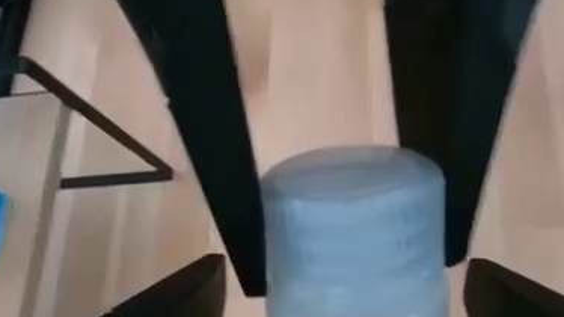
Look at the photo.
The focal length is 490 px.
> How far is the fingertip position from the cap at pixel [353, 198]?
It's 4.2 cm.
